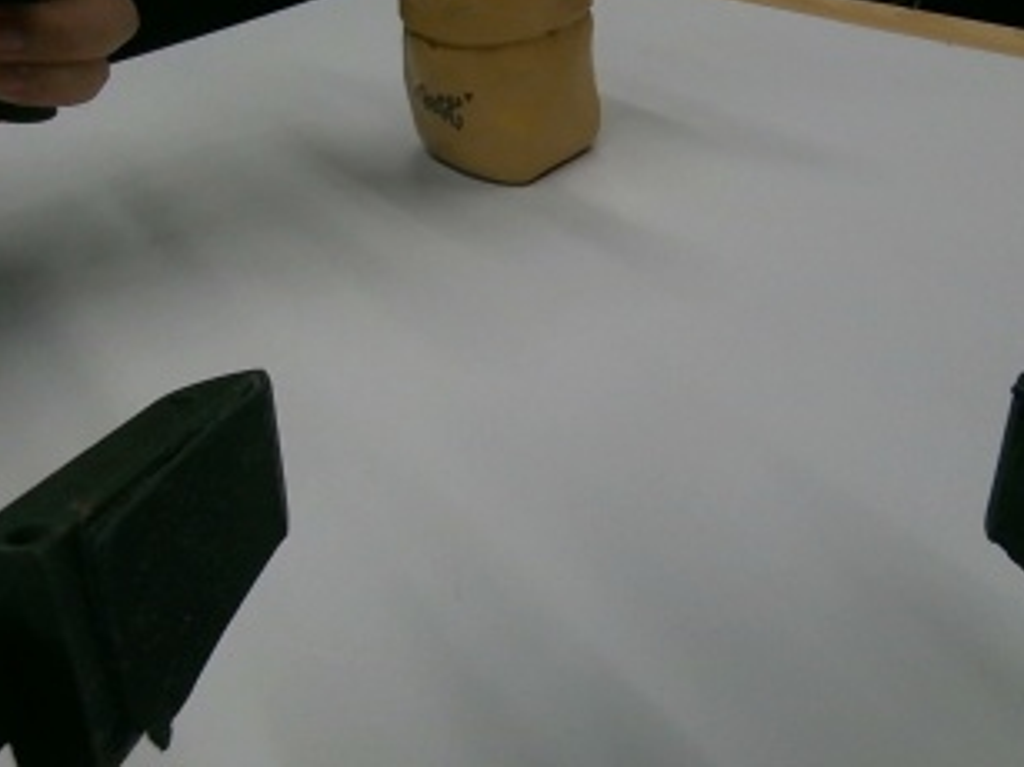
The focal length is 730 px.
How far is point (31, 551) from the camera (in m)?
0.054
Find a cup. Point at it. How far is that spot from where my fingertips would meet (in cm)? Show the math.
Where the fingertips would meet: pixel (626, 408), depth ≈ 11.2 cm
Cup: pixel (501, 71), depth ≈ 27.0 cm
Forward = object depth − fingertip depth = 27.0 − 11.2 = 15.8 cm
Right of the fingertips ≈ -3.4 cm
Down from the fingertips ≈ -11.7 cm
Straight-line distance = √(forward² + right² + down²) = √(15.8² + (-3.4)² + (-11.7)²) = 20.0 cm
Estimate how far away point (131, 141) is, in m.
0.369
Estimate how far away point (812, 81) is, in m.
0.351
